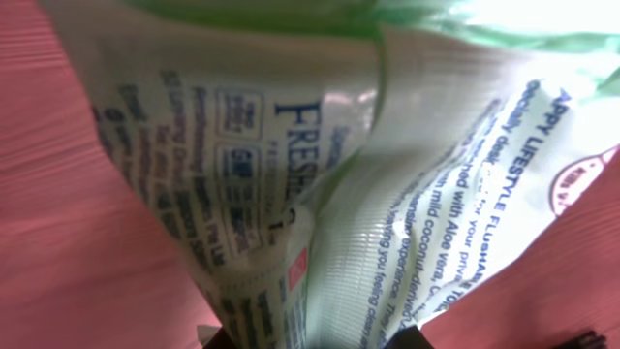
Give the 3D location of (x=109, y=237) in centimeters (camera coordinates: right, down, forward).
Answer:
(-19.2, 5.9, 29.8)

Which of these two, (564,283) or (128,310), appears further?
(564,283)

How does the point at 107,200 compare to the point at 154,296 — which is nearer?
the point at 107,200

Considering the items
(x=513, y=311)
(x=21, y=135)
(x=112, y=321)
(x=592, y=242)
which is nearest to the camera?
(x=21, y=135)

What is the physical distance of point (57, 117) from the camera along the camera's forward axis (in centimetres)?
27.6

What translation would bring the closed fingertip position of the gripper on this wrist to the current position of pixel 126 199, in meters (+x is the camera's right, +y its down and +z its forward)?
(-0.175, -0.011, 0.203)

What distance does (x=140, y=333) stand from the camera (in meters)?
0.315

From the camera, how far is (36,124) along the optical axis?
0.894 feet

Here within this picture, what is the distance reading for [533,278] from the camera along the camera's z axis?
0.456 metres

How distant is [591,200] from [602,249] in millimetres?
88

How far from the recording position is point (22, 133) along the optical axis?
0.270m

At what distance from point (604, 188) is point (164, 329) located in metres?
0.634

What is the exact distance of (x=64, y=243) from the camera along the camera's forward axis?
0.945 feet

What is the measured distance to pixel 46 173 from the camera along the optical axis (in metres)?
0.278

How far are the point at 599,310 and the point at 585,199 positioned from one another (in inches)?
7.57

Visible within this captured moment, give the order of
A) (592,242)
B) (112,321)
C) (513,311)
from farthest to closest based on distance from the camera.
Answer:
(592,242) → (513,311) → (112,321)

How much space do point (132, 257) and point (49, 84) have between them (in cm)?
17.1

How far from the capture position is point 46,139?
275 mm

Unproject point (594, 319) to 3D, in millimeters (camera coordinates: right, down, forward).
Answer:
(455, 231, 502)

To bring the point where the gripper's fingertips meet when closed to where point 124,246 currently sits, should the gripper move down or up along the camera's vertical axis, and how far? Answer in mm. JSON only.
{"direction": "down", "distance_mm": 35}

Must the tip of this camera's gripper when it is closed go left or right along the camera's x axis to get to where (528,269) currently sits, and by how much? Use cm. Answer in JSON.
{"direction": "right", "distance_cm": 31.6}

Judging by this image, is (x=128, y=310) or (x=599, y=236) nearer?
(x=128, y=310)

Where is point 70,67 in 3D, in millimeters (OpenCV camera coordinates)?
(-213, -95, 274)

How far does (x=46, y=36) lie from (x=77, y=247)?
18.9cm

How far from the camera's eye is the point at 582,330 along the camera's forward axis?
1.628ft

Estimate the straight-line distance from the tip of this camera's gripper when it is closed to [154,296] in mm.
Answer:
284

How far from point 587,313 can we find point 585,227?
144 millimetres
